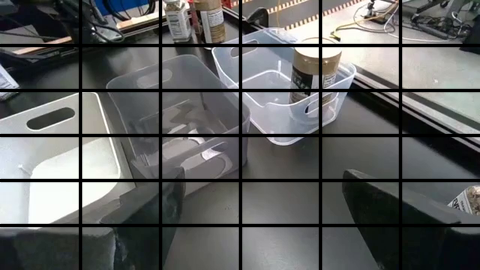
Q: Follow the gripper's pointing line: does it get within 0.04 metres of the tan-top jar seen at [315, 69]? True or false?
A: false
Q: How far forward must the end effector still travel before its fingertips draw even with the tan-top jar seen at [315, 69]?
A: about 0.215 metres
